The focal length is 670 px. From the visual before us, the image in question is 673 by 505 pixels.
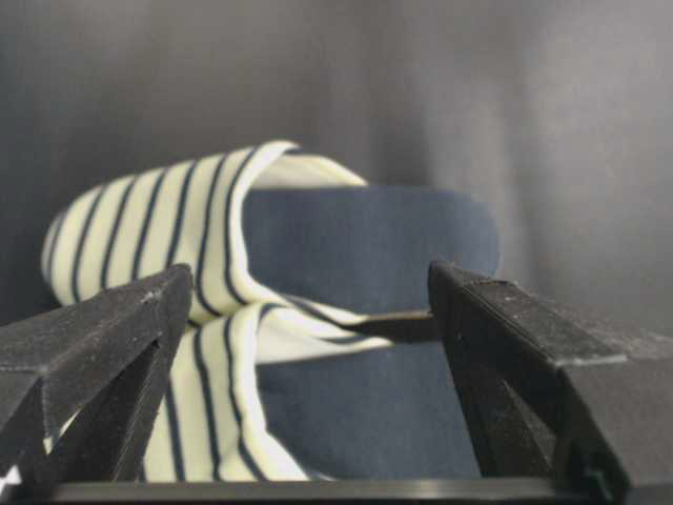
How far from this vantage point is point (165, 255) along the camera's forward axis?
0.36m

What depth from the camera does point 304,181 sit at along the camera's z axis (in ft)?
1.29
